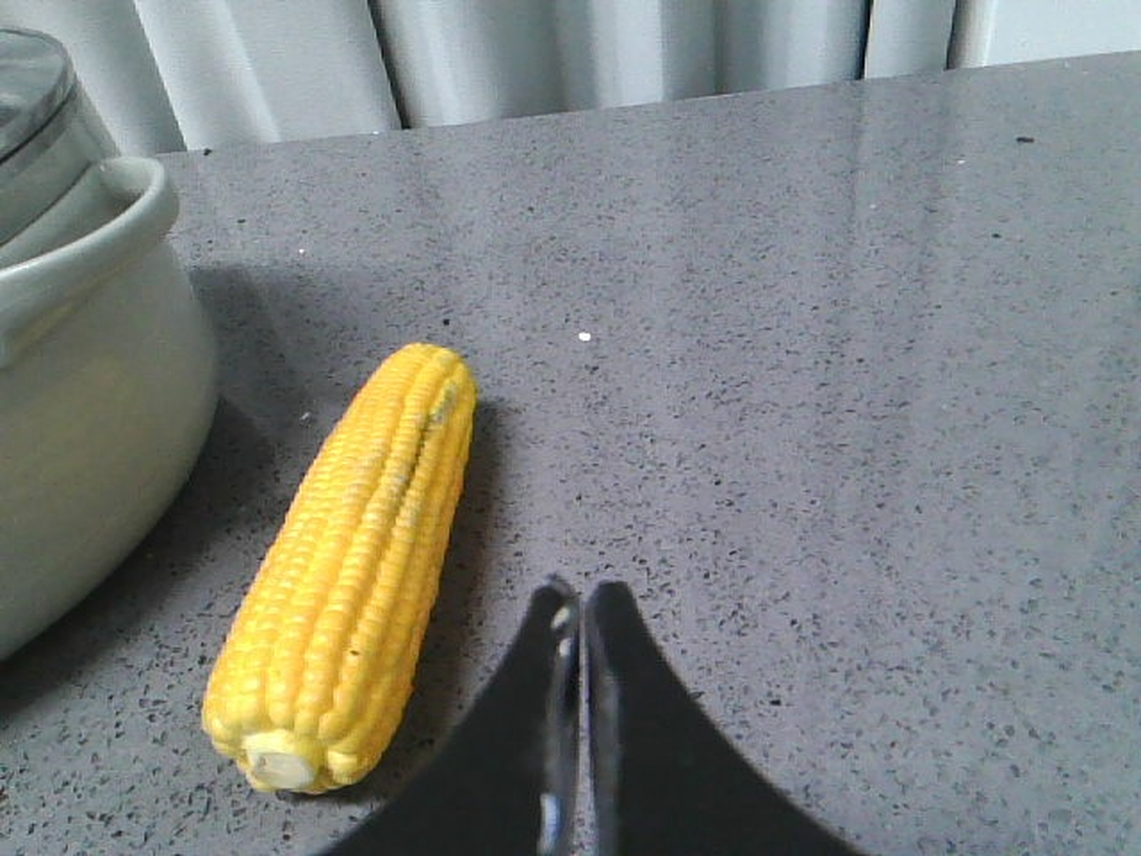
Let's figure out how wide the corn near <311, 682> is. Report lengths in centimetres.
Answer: 4.6 cm
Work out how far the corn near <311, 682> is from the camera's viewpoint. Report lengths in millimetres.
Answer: 204 mm
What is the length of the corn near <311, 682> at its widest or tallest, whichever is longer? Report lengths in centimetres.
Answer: 15.1 cm
